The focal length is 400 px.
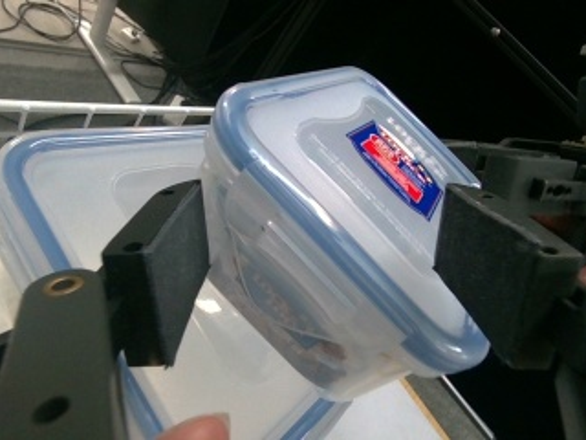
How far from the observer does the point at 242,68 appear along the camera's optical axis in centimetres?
156.6

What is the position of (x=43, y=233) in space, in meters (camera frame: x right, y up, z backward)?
(-0.067, -0.004, -0.106)

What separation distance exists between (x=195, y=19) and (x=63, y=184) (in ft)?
5.61

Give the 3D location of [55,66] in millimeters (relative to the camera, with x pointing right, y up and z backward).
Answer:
(-894, 577, -1486)

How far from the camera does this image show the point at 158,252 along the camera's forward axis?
0.245 feet

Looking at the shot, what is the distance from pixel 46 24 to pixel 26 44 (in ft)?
0.66

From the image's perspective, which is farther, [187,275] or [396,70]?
[396,70]

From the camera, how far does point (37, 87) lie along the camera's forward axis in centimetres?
137.1

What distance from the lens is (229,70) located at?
1.60 metres

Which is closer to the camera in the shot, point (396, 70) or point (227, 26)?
point (396, 70)

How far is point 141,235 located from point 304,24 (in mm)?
1392

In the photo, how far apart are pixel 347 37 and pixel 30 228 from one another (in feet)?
4.25

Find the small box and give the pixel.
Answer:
(339, 220)

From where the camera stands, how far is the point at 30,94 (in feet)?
4.36

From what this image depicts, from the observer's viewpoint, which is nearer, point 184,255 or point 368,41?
point 184,255

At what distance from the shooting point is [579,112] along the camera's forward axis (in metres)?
0.23

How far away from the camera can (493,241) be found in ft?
0.27

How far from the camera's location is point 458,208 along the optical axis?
96mm
